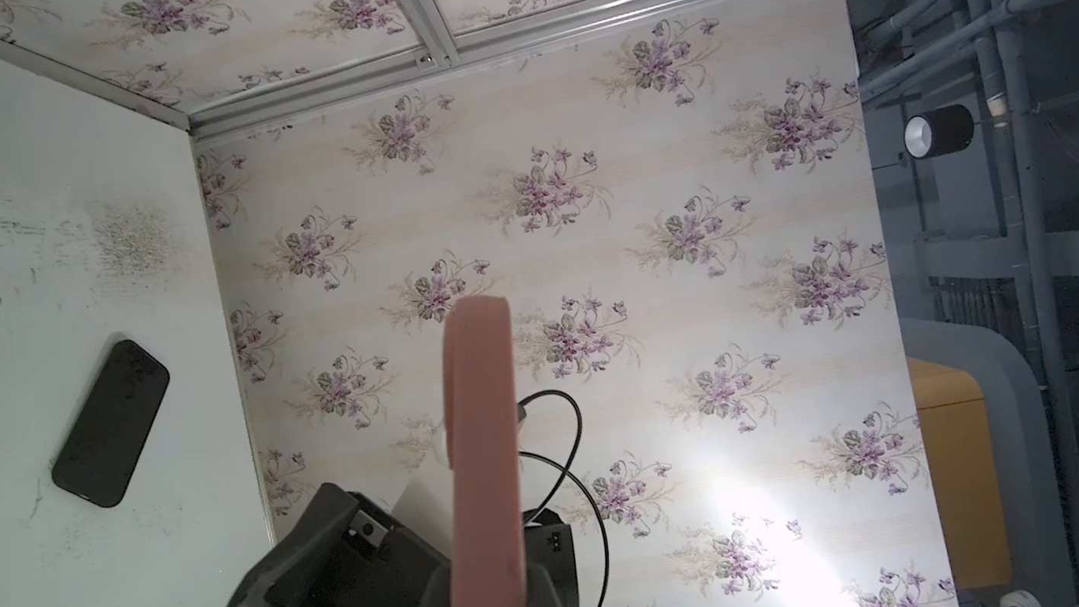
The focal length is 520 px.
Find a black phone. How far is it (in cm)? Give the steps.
Pixel: (94, 467)
Endpoints: (82, 407), (146, 438)
Apparent size = √((146 − 82)² + (438 − 407)²) = 71 px
Physical size ≈ 6.9 cm
Distance = focal length × physical size ÷ apparent size = 520 × 6.9 ÷ 71 = 50.5 cm
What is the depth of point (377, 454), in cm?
82.7
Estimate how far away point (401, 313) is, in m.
0.81
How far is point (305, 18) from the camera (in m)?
0.64
